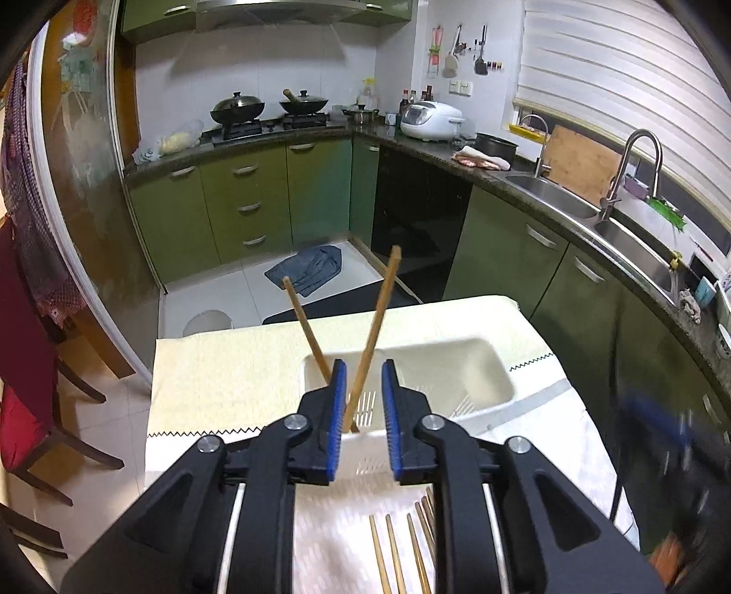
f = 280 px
Depth reading at the spot at pixel (538,142)? Report lengths in cm. Leave out the unit.
102.7
Depth reading at the spot at pixel (409,538)? Report lengths in cm. Leave out the unit.
20.5
Depth reading at the spot at pixel (546,336)? Report lengths in cm. Leave out the unit.
79.0
Depth reading at the spot at pixel (406,60)? Report lengths in cm. Leave out the unit.
136.2
